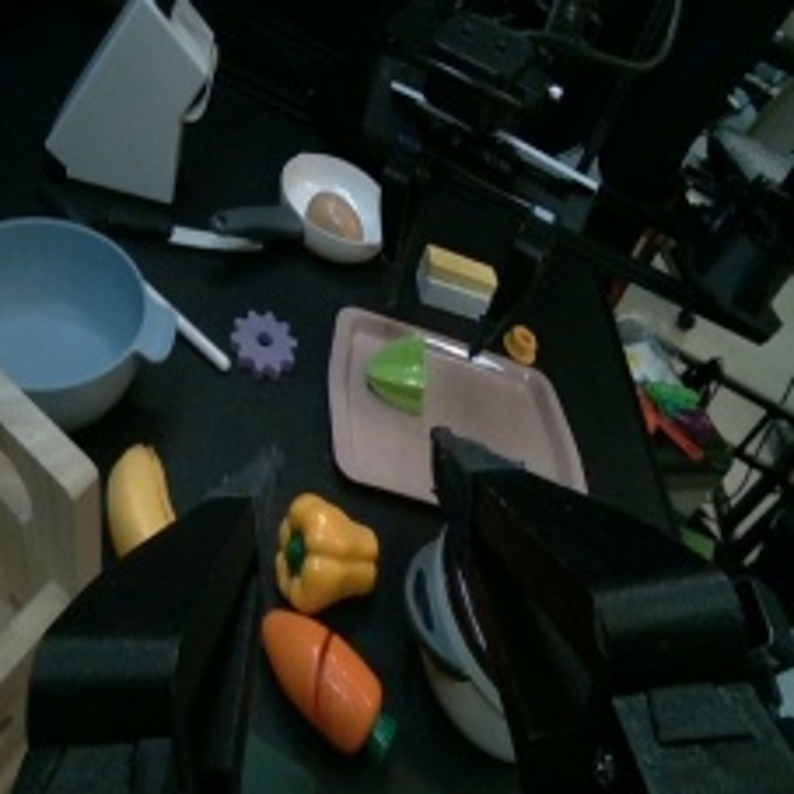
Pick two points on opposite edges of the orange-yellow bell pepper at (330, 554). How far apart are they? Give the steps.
Actual size ≈ 5.7 cm
Endpoints: (278, 554), (376, 554)
Size in the image = 376 - 278 = 98 px
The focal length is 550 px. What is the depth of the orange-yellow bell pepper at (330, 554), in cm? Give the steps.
Depth = focal length · actual size / size in the image = 550 · 5.7 / 98 = 32.0 cm
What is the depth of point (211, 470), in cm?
35.1
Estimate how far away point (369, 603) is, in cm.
33.5
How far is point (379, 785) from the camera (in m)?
0.281
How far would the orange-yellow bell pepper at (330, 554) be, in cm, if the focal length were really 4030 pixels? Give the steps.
Depth = focal length · actual size / size in the image = 4030 · 5.7 / 98 = 234.4 cm
